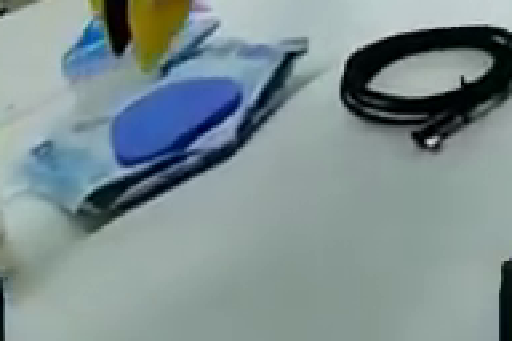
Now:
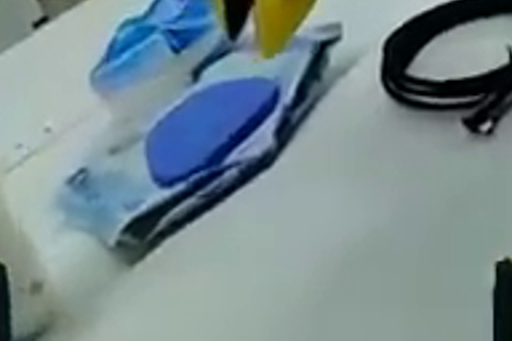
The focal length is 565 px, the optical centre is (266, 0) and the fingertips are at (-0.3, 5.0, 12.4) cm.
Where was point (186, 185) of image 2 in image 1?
[148, 165]
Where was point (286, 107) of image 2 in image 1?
[249, 108]
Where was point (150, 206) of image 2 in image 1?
[113, 180]
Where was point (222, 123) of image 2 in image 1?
[186, 116]
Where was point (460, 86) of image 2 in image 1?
[412, 104]
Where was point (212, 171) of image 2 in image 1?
[174, 156]
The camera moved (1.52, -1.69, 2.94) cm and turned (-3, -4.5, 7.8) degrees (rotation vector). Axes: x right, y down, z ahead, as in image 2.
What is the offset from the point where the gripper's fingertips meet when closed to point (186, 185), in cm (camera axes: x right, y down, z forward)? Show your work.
Same point in image 1: (148, 165)
Lens distortion: small
Without the rotation = (148, 165) rotated by (3, 4.5, -7.8) degrees = (216, 143)
Shift in y = 143 − 185 = -42 px
Pixels from centre = 143 − 0 = 143 px
Depth = (focal length × move down − pixels from centre × move ahead) ÷ shift = (565 × (-1.69) − 143 × 2.94) ÷ (-42) = (-954.85 − 420.42) ÷ (-42) = -1375.27 ÷ (-42) = 32.7 cm
Right of the camera ≈ -4.9 cm
Down from the camera ≈ 11.2 cm
From the fingertips = (right, down, depth) − fingertips = (-4.9, 11.2, 32.7) − (-0.3, 5.0, 12.4) = (-4.6, 6.2, 20.3) cm
Between the fingers? no
